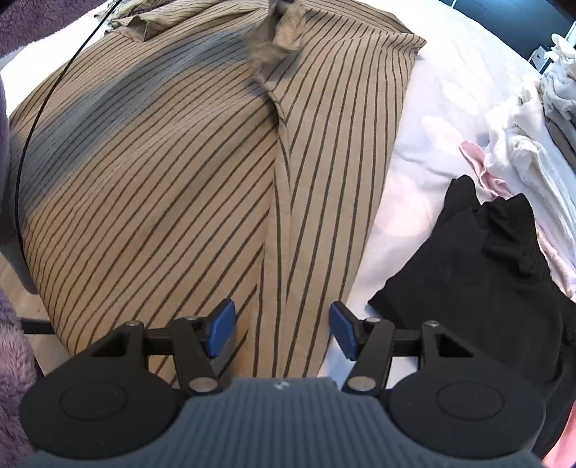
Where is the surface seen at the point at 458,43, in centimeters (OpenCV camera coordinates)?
(46.0, -52.5, 44.9)

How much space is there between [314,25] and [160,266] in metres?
0.394

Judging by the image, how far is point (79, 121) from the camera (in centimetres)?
21.9

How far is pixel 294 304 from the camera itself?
0.561ft

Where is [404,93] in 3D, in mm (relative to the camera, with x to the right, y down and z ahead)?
(149, -184, 272)

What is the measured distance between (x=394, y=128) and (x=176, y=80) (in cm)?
23.7

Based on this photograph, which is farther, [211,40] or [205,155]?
[211,40]

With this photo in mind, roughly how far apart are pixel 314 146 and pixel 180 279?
0.148 meters

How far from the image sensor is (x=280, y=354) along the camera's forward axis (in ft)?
0.527

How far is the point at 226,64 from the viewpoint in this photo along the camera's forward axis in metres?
0.255

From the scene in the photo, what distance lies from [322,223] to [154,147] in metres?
0.150

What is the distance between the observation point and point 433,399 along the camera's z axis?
4.6cm

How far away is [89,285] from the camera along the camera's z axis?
0.531ft

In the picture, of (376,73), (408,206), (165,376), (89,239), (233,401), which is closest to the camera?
(233,401)

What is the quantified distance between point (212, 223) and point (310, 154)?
96 millimetres

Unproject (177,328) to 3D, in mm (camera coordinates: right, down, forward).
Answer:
(-36, 29, 85)

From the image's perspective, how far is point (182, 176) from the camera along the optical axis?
7.44 inches

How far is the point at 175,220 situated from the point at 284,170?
0.296 ft

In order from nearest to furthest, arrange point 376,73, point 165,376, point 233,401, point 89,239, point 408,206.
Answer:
point 233,401, point 165,376, point 89,239, point 408,206, point 376,73

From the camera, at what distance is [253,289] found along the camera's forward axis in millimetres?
173

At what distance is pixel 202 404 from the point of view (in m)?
0.048

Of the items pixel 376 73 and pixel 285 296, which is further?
pixel 376 73

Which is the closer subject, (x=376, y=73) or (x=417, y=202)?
(x=417, y=202)
